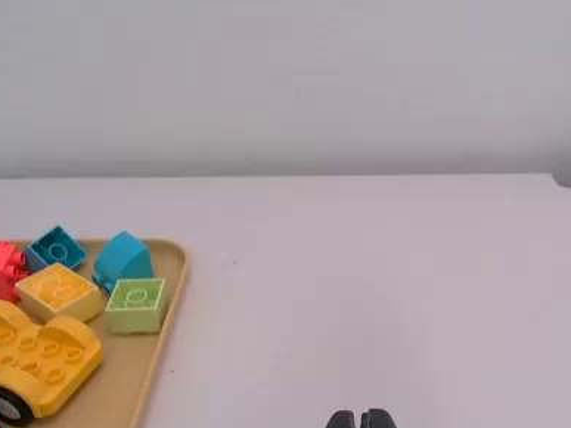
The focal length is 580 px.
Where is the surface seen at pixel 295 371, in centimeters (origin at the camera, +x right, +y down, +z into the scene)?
(0.7, 9.6, 35.0)

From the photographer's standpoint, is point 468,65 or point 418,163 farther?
point 418,163

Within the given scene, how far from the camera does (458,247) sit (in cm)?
45.0

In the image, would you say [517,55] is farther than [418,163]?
No

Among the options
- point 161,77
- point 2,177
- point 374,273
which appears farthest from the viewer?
point 2,177

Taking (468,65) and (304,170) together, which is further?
(304,170)

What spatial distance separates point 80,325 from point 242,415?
4.41 inches

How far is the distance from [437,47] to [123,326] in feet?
1.18

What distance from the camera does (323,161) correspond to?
0.59 meters

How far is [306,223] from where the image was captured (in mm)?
493

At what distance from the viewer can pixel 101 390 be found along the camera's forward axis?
348mm

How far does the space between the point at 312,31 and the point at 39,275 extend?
30.3 cm

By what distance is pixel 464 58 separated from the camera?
52.6 centimetres

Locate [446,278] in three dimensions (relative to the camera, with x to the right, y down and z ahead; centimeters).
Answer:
(12.0, 4.8, 41.9)

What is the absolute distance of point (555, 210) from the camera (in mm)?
488

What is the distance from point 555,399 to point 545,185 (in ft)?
0.88

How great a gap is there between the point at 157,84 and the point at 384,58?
21.4 centimetres

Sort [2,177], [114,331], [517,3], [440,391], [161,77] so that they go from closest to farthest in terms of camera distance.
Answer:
1. [440,391]
2. [114,331]
3. [517,3]
4. [161,77]
5. [2,177]

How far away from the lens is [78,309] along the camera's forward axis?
0.39 metres

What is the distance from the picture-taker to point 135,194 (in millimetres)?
553

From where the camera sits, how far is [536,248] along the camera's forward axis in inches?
17.39

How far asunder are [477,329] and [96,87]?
0.41 m

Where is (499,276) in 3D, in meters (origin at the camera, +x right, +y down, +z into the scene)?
(0.160, 0.047, 0.415)
